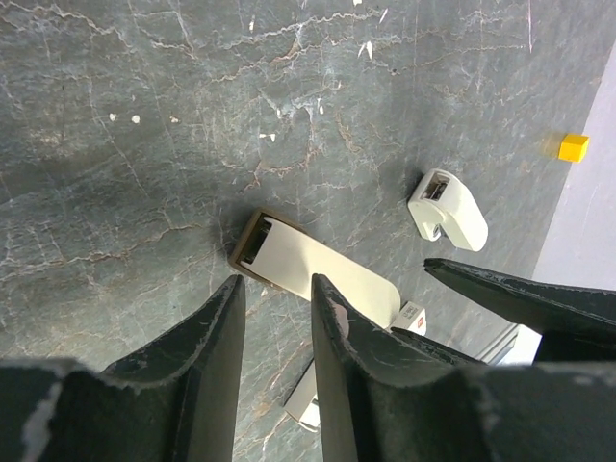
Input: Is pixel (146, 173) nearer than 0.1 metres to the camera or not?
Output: no
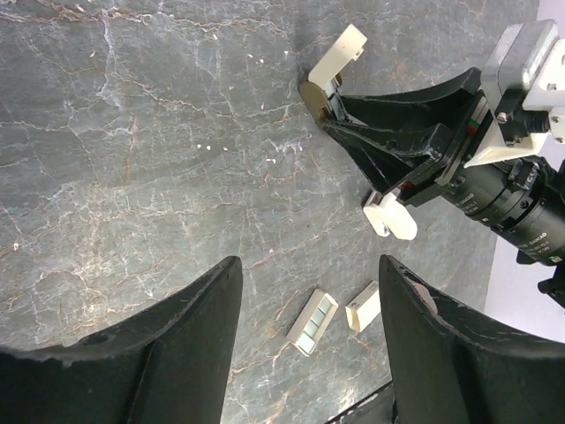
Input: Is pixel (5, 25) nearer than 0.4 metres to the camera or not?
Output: yes
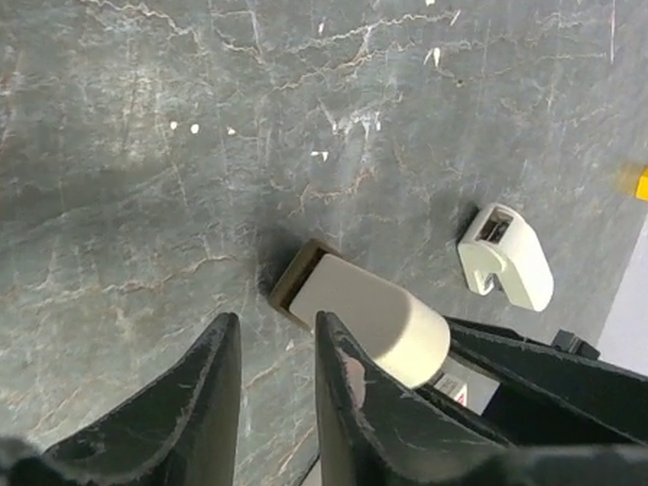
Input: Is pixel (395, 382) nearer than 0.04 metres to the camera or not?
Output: no
